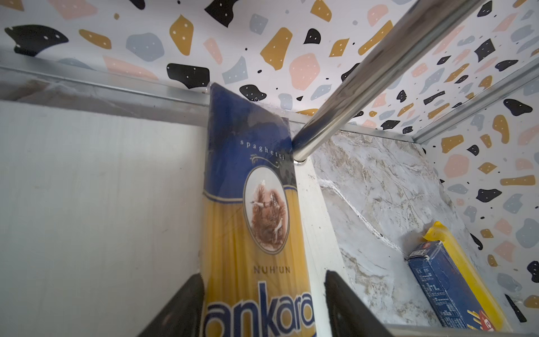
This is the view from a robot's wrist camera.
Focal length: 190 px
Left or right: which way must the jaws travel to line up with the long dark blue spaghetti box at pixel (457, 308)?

right

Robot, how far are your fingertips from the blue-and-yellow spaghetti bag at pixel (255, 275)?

1.3 centimeters

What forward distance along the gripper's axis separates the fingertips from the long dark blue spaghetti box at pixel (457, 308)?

9.7 centimeters

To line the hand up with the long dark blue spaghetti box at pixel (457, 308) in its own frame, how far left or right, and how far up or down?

right 27.4 centimeters, down 18.6 centimeters

